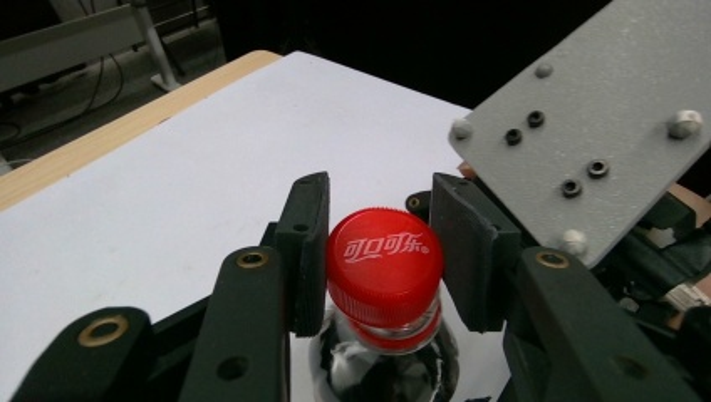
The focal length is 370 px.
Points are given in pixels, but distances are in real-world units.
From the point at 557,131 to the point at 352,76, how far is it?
1.640ft

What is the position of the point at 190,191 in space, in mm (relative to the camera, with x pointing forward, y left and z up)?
(394, 179, 10)

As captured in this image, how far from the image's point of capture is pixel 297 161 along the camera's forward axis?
42.9 centimetres

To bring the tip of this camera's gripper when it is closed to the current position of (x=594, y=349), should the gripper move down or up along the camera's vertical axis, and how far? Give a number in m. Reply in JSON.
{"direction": "down", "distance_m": 0.019}

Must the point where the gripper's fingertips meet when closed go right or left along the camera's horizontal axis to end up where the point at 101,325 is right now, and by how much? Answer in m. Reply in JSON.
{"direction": "left", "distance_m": 0.051}

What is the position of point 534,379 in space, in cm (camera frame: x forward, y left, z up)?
(6.4, -3.2, -3.2)

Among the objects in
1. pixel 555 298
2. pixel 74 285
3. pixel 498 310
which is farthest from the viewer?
pixel 74 285

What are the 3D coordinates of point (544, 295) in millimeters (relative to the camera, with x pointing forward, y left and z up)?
(61, -32, -16)

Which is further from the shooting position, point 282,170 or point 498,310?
point 282,170

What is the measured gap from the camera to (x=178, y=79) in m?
1.614

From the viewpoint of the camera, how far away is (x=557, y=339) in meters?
0.055

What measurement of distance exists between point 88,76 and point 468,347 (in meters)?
1.998

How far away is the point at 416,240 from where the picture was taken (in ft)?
0.297

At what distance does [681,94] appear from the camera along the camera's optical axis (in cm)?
8.5

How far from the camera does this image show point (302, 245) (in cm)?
7.7

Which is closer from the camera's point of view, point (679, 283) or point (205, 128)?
point (679, 283)

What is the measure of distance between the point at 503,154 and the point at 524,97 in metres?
0.018

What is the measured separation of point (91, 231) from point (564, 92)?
0.412 m

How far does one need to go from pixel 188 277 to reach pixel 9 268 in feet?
0.537

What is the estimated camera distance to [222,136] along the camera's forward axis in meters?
0.457

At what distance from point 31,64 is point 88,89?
465 millimetres

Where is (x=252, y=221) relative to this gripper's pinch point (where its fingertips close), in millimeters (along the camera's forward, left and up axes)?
(255, 114, -19)

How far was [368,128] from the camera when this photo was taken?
1.554 ft

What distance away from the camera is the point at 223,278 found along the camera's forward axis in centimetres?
6.7

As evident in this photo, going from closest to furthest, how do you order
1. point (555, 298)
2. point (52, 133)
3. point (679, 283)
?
point (555, 298) → point (679, 283) → point (52, 133)

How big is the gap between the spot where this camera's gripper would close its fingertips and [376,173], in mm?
307

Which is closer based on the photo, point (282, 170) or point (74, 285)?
point (74, 285)
